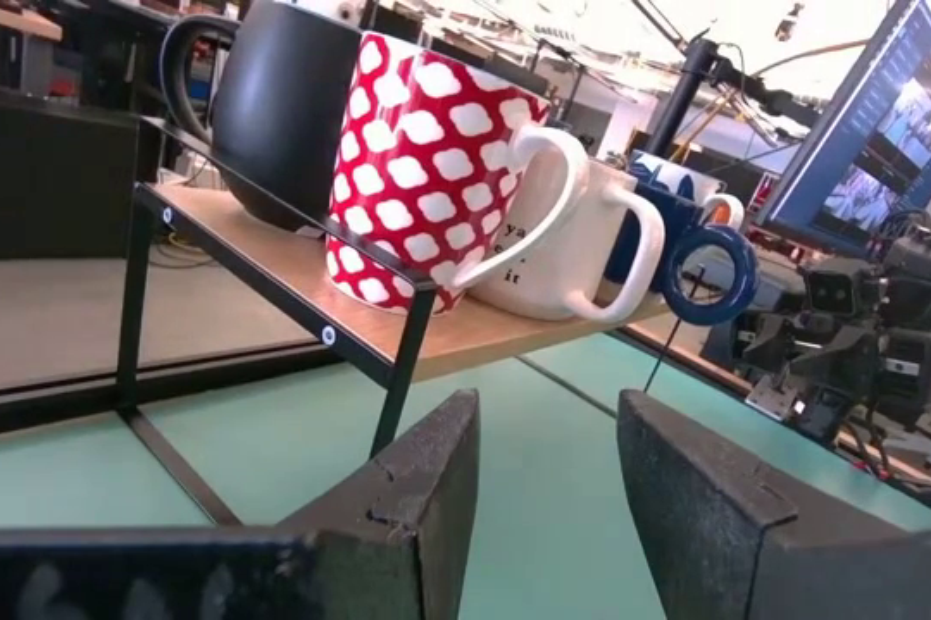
The segment joining the monitor located at x=914, y=109 and the mug located at x=443, y=131 has a length of one thousand one hundred ninety-nine millimetres.
The estimated depth of the mug located at x=443, y=131 from the camera is two hundred nine millimetres.
Side to side, the width of the mug located at x=443, y=131 is about ninety-seven millimetres.
